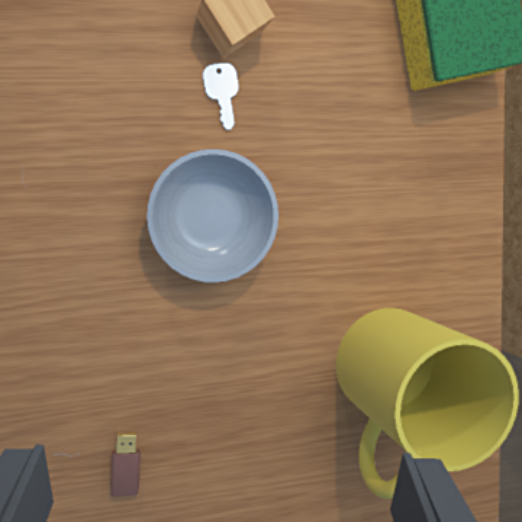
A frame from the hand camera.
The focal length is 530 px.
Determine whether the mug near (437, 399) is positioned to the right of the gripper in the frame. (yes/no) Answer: Yes
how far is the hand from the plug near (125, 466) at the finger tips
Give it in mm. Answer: 260 mm
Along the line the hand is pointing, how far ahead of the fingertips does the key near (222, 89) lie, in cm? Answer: 26.6 cm
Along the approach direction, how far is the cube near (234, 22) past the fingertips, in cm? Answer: 25.2 cm
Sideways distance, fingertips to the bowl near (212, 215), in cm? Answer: 1.3 cm left
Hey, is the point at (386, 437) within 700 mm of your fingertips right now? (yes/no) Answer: Yes
